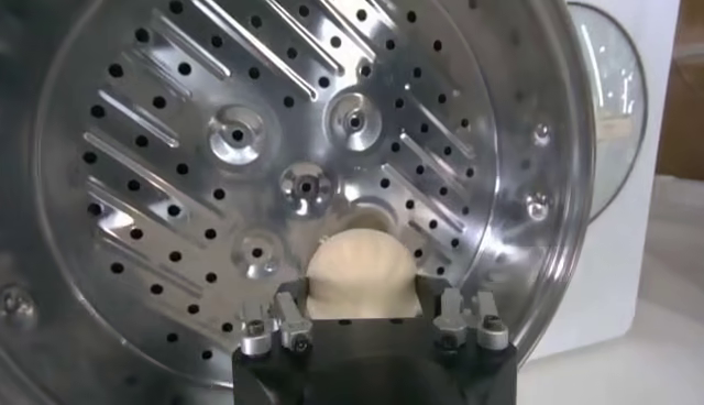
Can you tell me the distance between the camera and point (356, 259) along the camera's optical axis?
0.236 meters

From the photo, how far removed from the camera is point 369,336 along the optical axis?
162 millimetres

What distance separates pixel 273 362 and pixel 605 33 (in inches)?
20.95

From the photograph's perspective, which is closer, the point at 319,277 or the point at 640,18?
the point at 319,277

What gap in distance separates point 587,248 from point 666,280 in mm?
217

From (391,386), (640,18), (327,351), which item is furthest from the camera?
(640,18)

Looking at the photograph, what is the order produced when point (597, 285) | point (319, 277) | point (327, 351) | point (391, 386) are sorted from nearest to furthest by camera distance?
1. point (391, 386)
2. point (327, 351)
3. point (319, 277)
4. point (597, 285)

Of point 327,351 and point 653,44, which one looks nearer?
point 327,351

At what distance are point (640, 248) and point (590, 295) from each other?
11.2 cm

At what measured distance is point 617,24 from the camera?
0.445 metres

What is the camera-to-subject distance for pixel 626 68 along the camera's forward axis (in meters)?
0.465

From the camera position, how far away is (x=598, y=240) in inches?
20.62

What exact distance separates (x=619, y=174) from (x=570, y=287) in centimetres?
17.5

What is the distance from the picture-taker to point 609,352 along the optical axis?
56.9cm

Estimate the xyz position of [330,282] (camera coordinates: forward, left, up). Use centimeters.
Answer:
(23.5, 1.6, -4.7)

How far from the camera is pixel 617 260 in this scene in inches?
21.45

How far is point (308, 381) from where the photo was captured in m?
0.134

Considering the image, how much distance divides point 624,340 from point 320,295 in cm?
59.1

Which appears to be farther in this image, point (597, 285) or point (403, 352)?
point (597, 285)

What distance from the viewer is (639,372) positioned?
0.577 metres

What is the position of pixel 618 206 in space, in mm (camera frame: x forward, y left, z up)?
(520, -383, 4)

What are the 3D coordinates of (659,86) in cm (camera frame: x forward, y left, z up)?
(48.7, -41.4, 16.6)

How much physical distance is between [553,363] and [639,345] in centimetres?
16.7
